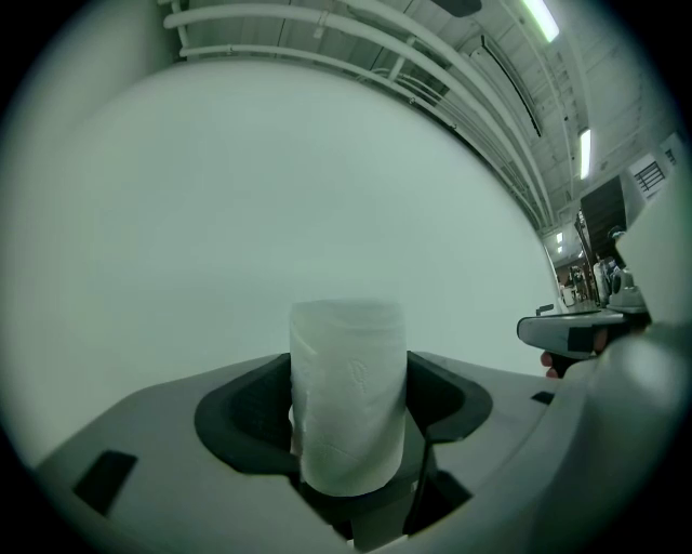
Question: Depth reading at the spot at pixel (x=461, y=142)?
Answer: 100.1 cm

